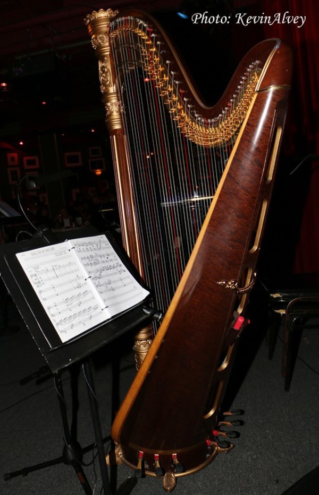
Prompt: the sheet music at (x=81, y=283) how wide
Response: 39 centimeters

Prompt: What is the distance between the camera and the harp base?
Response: 227 centimeters

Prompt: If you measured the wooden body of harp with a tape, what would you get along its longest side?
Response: 151 centimeters

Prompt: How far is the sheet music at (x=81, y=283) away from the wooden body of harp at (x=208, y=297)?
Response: 43 centimeters

